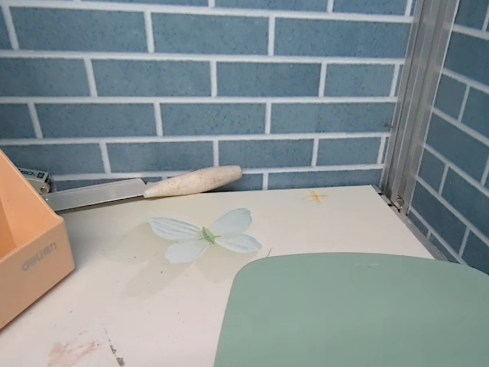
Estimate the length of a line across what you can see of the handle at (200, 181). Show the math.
True size: about 11.6 cm
Edges: (143, 194), (242, 172)
Apparent size = sqrt((242 - 143)^2 + (194 - 172)^2) = 101 px
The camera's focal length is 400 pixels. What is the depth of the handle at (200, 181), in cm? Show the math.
Depth = focal length * true size / apparent size = 400 * 11.6 / 101 = 45.9 cm
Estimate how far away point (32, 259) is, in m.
0.304
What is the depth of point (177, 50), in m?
0.417
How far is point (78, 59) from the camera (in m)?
0.415
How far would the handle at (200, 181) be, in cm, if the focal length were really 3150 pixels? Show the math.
Depth = focal length * true size / apparent size = 3150 * 11.6 / 101 = 361.8 cm
